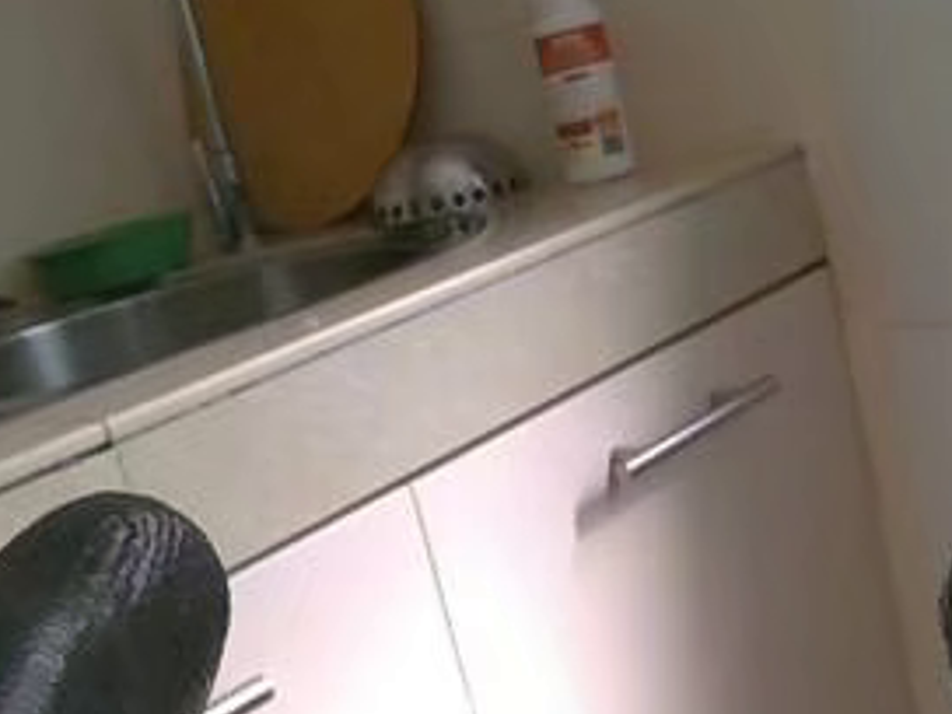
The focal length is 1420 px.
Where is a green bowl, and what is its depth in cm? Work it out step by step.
Pixel: (106, 253)
Opposite edges: (32, 289), (191, 235)
Size in pixels = √((191 − 32)² + (289 − 235)²) = 168 px
Physical size ≈ 13.0 cm
Depth = focal length × physical size / size in pixels = 1420 × 13.0 / 168 = 109.9 cm
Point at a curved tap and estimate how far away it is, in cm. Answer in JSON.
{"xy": [201, 64], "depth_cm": 115.8}
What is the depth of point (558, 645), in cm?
75.7
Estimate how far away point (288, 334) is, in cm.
65.7
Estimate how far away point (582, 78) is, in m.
0.925
